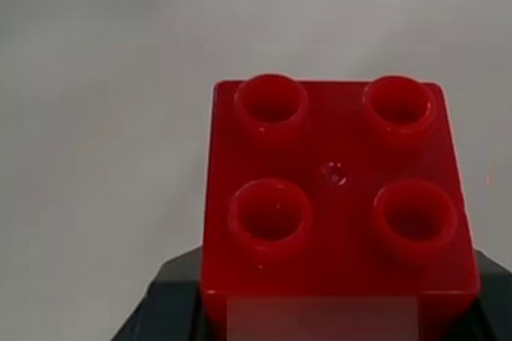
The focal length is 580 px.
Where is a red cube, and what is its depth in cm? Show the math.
Position in the image: (338, 275)
Edges: (205, 226), (468, 226)
Size in pixels = 468 - 205 = 263 px
Real size ≈ 3.3 cm
Depth = focal length · real size / size in pixels = 580 · 3.3 / 263 = 7.3 cm
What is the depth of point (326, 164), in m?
0.077
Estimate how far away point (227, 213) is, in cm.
7.4
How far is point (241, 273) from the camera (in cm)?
7.0
